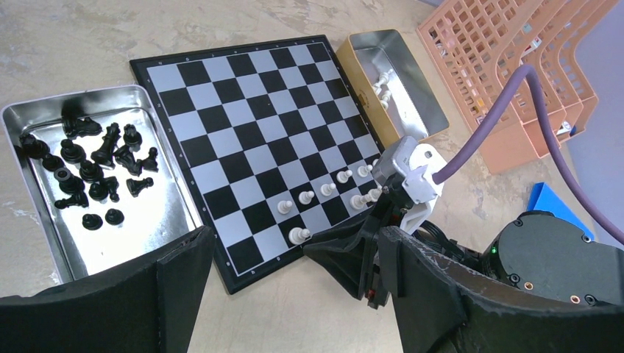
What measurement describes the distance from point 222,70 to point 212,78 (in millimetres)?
18

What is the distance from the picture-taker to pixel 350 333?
380 millimetres

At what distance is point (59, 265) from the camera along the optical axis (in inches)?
10.72

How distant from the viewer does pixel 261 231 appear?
0.355 metres

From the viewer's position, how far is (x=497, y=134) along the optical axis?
0.552 metres

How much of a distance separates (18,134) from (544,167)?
2.792ft

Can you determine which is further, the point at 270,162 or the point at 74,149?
the point at 270,162

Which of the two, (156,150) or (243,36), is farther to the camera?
(243,36)

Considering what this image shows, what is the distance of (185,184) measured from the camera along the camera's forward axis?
33.6 cm

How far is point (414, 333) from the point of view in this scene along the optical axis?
0.105 metres

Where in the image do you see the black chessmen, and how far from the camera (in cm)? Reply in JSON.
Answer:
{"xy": [88, 162], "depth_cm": 30.5}

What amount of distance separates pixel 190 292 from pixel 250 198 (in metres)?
0.247

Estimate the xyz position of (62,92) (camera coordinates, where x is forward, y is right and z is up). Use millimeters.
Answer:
(328, -266, 92)

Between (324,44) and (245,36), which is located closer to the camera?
(245,36)

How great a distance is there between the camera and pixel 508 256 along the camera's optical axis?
18.4 centimetres

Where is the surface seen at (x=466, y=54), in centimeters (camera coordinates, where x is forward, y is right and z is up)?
(55.7, 26.7, 22.3)

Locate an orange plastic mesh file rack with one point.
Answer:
[515,66]

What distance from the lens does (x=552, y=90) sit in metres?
0.679

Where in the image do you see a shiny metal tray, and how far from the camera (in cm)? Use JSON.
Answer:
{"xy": [15, 118], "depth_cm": 28.9}

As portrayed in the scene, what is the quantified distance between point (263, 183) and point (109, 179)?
15.7 cm
